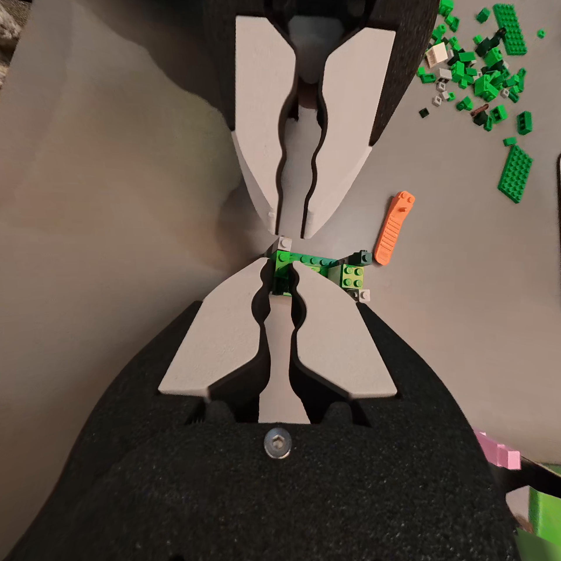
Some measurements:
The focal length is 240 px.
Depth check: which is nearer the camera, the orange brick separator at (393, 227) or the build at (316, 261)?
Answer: Looks like the build.
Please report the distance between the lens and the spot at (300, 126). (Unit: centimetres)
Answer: Approximately 20.6 centimetres.
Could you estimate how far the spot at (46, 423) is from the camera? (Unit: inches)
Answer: About 5.5 inches.
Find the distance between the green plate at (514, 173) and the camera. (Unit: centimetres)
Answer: Looks like 26.9 centimetres.
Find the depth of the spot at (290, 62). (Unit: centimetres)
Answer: Its depth is about 10.2 centimetres.
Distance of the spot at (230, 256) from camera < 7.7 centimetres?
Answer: no
